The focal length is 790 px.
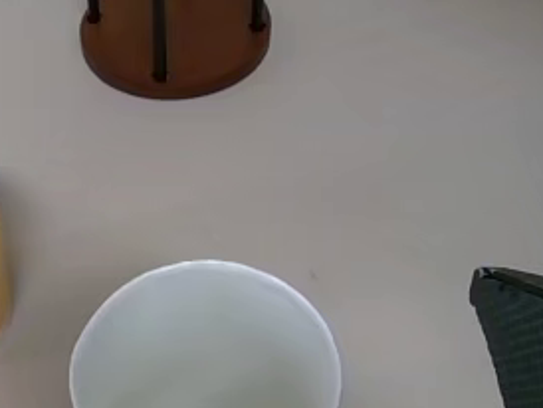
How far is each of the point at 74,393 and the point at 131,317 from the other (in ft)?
0.116

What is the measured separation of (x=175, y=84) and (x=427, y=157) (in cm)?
12.7

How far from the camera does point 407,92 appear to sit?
40.8 centimetres

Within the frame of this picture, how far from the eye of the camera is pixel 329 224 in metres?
0.352

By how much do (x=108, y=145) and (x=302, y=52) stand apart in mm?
118

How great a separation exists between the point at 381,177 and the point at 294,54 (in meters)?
0.093

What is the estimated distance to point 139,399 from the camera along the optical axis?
252 millimetres

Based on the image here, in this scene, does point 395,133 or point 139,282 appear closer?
point 139,282

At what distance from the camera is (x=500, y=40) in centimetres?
43.7

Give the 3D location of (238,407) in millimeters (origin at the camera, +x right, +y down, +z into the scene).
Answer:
(-12, 71, 272)

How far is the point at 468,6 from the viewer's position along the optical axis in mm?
454

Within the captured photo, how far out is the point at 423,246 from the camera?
34.6cm

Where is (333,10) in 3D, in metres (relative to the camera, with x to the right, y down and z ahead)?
(0.033, -0.107, 0.450)

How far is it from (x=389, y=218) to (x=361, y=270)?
31mm

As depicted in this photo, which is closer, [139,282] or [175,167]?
[139,282]

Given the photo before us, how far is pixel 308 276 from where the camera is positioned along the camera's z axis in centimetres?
33.4

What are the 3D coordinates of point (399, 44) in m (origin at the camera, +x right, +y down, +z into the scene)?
(0.065, -0.084, 0.432)

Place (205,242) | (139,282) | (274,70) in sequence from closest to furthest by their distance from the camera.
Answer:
(139,282), (205,242), (274,70)

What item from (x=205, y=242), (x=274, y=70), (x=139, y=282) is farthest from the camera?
(x=274, y=70)

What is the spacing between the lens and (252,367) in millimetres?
253

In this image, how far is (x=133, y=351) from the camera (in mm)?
237

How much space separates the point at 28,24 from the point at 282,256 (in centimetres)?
21.2
